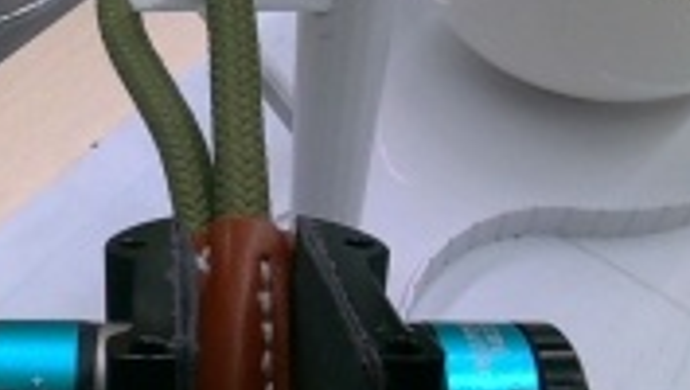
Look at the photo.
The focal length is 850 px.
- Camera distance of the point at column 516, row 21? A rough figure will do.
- 0.28 metres.
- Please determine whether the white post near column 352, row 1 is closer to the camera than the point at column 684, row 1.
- Yes.
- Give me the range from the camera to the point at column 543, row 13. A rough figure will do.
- 0.27 metres.
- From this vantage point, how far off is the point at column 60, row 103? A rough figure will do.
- 0.35 metres.
